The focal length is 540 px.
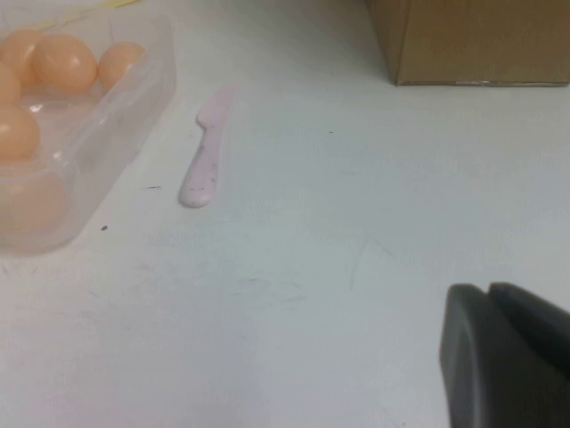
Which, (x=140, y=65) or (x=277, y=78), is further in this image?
(x=277, y=78)

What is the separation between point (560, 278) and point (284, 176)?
0.177 meters

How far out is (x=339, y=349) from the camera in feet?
0.862

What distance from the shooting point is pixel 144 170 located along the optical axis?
1.227 feet

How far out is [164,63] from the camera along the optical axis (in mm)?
416

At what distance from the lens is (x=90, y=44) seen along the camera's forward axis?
1.431ft

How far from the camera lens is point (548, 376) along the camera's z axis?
0.081m

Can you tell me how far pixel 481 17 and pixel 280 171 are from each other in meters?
0.205

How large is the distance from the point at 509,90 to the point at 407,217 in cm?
19.9

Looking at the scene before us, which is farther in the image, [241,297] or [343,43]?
[343,43]

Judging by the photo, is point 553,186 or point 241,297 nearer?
point 241,297

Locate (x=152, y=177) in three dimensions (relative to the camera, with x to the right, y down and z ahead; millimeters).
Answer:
(-85, -29, 368)

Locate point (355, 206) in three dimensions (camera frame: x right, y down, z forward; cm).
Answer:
(5.0, -0.9, 34.4)

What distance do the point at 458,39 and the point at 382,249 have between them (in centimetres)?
21.8

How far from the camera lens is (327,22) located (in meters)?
0.573

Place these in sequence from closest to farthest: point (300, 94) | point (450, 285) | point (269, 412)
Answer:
point (269, 412) < point (450, 285) < point (300, 94)

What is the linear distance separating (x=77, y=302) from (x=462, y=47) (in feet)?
1.147

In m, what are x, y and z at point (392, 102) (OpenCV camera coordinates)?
(0.094, -0.097, 0.446)

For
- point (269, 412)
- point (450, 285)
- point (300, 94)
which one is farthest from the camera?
point (300, 94)

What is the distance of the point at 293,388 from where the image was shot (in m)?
0.247

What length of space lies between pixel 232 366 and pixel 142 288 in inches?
2.80

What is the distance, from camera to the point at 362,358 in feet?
0.849

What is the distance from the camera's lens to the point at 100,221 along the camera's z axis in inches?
13.15
